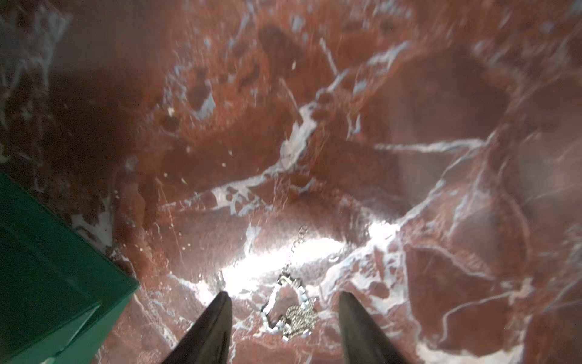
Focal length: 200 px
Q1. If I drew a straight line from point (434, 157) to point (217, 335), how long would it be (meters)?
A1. 0.136

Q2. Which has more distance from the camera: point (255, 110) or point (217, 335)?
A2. point (255, 110)

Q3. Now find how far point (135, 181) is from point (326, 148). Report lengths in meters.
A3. 0.138

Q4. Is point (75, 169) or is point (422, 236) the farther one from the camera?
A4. point (75, 169)

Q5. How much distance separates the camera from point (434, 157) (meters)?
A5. 0.118

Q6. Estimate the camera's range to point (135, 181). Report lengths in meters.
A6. 0.149

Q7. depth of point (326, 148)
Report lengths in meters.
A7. 0.126

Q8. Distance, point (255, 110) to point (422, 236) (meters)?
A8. 0.128

